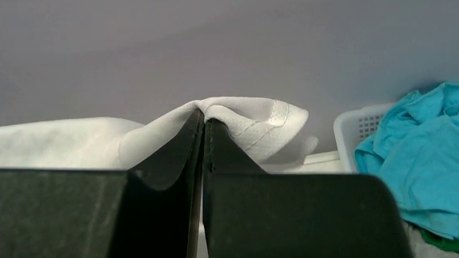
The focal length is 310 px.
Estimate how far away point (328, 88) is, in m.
0.567
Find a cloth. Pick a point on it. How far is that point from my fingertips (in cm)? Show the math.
Where the fingertips would meet: at (206, 117), depth ≈ 14.9 cm
Cloth: at (421, 148), depth ≈ 50.1 cm
Forward = object depth - fingertip depth = 50.1 - 14.9 = 35.2 cm
Right of the fingertips ≈ 33.2 cm
Down from the fingertips ≈ 8.9 cm
Distance = sqrt(forward^2 + right^2 + down^2) = sqrt(35.2^2 + 33.2^2 + 8.9^2) = 49.2 cm
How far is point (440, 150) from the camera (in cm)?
48.3
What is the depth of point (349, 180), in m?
0.034
